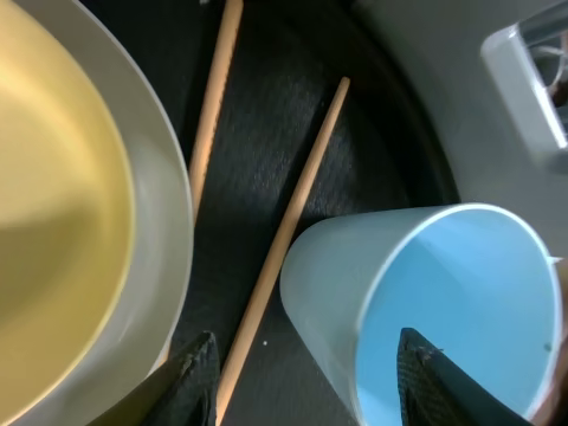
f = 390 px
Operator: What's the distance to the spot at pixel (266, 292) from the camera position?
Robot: Its depth is about 17.1 cm.
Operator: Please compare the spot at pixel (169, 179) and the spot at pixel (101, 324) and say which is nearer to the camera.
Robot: Closer: the spot at pixel (101, 324)
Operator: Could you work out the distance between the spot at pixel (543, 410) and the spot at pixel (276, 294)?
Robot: I'd say 22.5 cm.
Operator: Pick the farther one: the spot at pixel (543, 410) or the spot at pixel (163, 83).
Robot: The spot at pixel (543, 410) is more distant.
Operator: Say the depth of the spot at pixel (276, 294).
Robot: Close to 17.6 cm.
